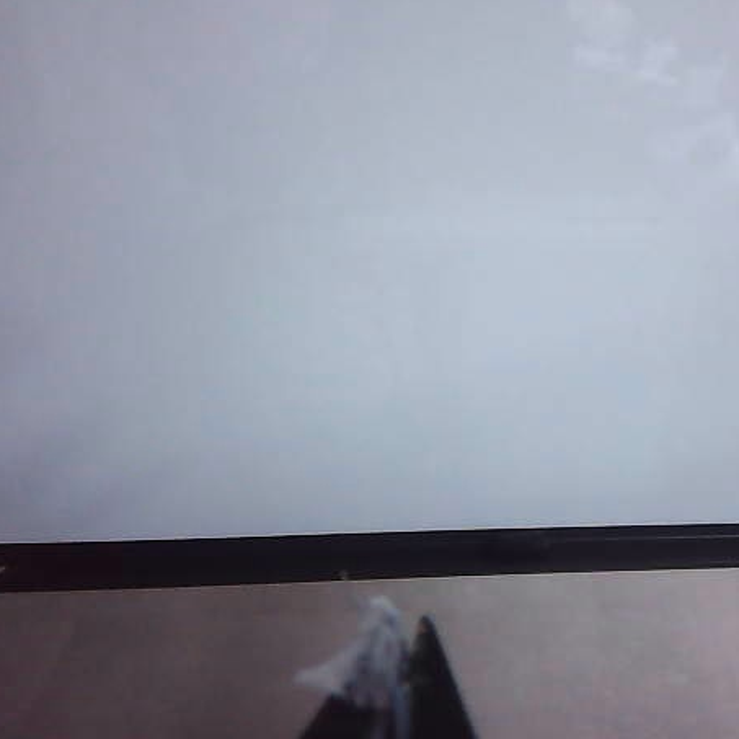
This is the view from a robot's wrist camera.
(1) Please tell me the depth of the whiteboard @ (428, 284) as seen from the camera.
Solution: 41.2 centimetres
